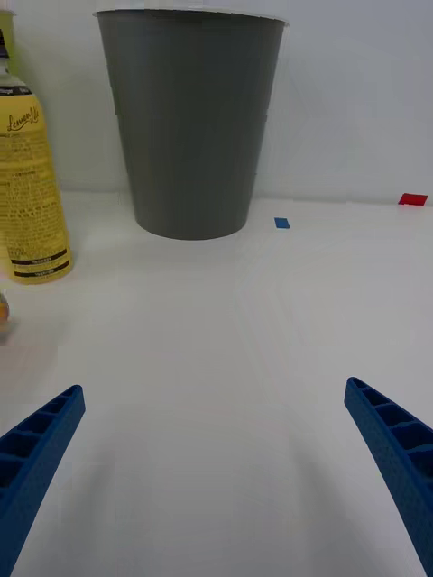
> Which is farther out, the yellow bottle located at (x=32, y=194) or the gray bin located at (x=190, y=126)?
gray bin
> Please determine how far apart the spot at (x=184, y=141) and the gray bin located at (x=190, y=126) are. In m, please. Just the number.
0.017
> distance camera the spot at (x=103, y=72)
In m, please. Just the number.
0.499
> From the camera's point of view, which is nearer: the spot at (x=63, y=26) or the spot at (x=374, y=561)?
spot at (x=374, y=561)
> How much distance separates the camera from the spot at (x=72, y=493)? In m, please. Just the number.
0.182
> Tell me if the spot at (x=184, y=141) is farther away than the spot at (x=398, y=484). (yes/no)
yes
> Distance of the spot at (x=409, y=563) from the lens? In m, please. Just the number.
0.164
